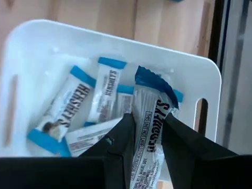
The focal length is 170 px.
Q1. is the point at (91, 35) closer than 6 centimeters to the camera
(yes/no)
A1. No.

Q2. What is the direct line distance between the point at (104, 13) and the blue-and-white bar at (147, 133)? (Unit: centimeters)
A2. The distance separating the point at (104, 13) and the blue-and-white bar at (147, 133) is roughly 17.9 centimeters.

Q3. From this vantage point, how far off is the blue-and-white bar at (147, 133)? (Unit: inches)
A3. In this image, the depth of the blue-and-white bar at (147, 133) is roughly 3.9 inches.

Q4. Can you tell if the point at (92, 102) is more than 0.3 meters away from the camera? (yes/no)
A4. No.

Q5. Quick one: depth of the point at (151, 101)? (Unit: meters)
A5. The camera sees the point at (151, 101) at a depth of 0.097 meters.

